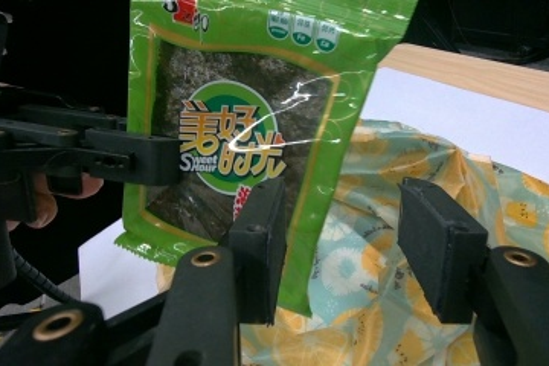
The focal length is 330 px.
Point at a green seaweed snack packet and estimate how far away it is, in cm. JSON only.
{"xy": [252, 70], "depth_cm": 14.4}
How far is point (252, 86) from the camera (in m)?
0.146
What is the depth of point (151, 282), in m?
0.358
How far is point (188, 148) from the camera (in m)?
0.157
